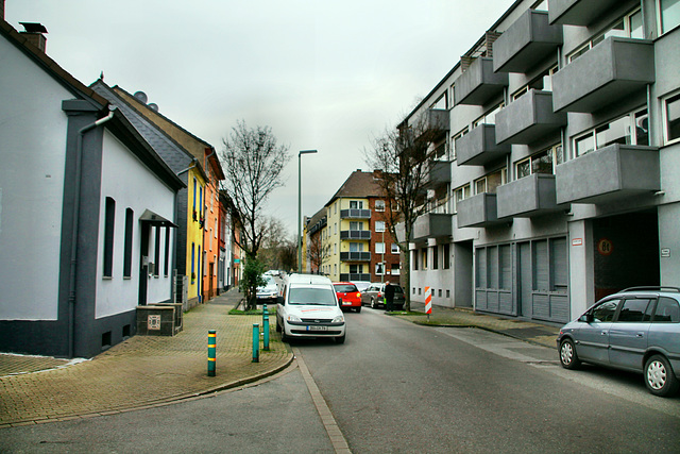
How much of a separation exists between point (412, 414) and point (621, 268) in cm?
1344

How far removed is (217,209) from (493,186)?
20.7 meters

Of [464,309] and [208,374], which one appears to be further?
[464,309]

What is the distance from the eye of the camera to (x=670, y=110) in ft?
46.4

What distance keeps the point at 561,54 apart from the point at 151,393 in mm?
17740

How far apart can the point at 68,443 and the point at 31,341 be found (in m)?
5.45

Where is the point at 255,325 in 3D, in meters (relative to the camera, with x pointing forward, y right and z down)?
(10.84, -1.67, 1.95)

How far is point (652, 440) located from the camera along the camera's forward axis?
232 inches

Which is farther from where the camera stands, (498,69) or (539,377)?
(498,69)

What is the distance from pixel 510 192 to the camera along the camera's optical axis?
2077 centimetres

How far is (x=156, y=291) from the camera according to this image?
17906 millimetres

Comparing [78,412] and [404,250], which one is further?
[404,250]

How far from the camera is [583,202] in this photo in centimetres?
1662

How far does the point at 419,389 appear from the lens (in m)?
8.67

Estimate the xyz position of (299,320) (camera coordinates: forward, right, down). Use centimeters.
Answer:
(1436, -107, 245)

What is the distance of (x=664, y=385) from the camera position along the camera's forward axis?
26.7ft

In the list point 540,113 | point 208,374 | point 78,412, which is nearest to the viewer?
point 78,412

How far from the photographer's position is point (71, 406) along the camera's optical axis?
22.8 feet

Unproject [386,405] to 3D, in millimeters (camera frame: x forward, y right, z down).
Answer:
(7566, 638, 2463)

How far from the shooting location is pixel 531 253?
21281mm

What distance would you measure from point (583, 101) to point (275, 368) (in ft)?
40.1

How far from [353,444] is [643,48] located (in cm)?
1386

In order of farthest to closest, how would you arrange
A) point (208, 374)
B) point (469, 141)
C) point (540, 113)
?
point (469, 141) → point (540, 113) → point (208, 374)
